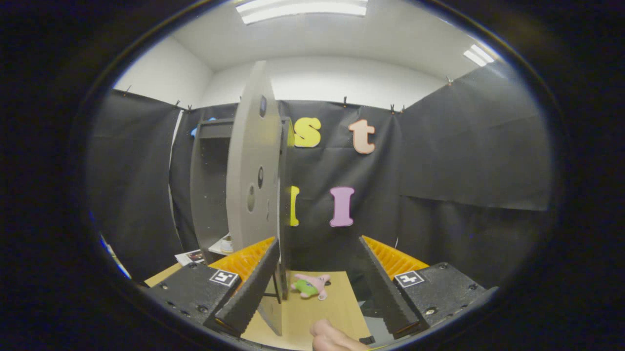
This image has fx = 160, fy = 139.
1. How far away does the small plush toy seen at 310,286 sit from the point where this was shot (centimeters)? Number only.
68.2
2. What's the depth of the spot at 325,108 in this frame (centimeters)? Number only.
103.7
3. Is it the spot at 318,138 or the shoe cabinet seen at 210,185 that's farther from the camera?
spot at 318,138
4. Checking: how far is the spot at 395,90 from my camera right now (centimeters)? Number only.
114.4
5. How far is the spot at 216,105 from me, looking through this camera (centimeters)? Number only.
98.0
